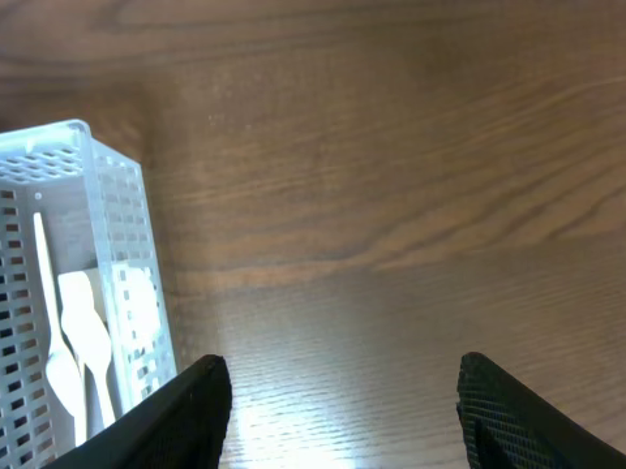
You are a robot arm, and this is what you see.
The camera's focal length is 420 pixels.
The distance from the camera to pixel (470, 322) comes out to 0.339 meters.
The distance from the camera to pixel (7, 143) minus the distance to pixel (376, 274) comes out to -0.072 meters.
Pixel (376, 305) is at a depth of 0.345 meters.
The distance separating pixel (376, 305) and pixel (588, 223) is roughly 0.187 meters.
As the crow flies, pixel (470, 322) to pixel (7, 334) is 0.362 meters.
